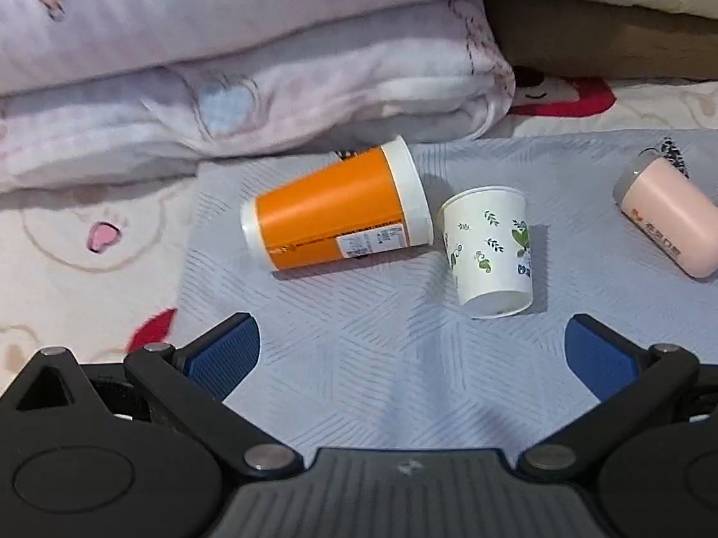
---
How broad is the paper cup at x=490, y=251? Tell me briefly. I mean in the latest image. Something like 59 mm.
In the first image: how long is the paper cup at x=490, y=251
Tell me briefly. It measures roughly 94 mm.
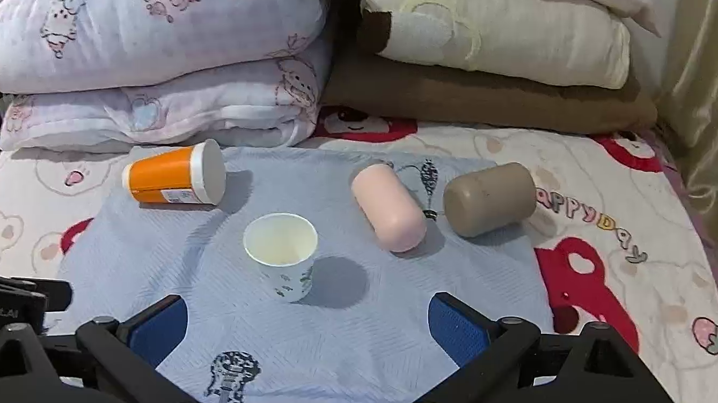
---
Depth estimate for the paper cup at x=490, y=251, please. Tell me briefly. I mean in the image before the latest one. It's roughly 318 mm from the lens.
